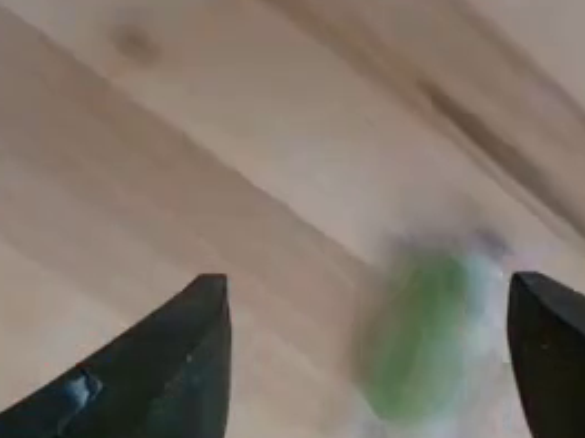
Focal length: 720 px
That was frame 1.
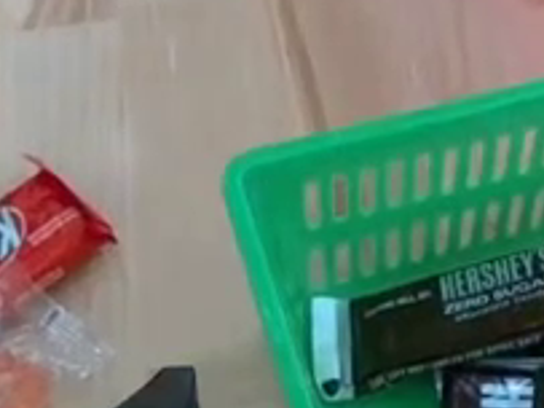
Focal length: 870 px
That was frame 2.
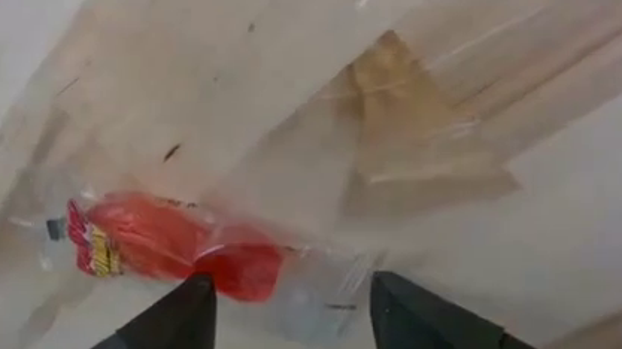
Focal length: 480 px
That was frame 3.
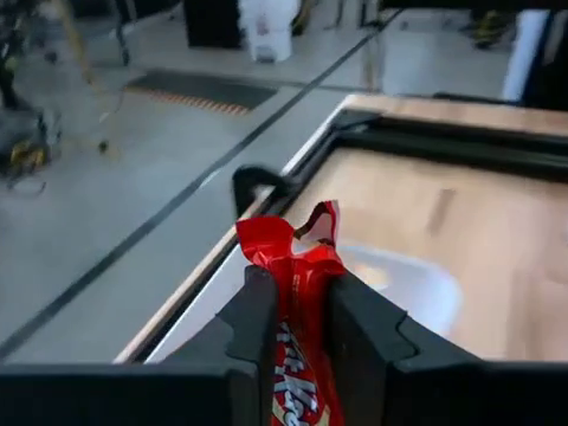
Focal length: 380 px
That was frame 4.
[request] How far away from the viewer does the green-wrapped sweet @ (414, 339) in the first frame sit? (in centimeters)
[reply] It's roughly 18.1cm from the lens.
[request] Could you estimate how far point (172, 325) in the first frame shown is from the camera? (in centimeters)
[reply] It's roughly 8.7cm from the lens.
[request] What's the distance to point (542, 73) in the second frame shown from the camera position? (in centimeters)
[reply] Approximately 28.2cm.
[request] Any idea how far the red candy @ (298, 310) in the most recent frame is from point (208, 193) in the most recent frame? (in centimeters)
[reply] Roughly 201.9cm in a straight line.
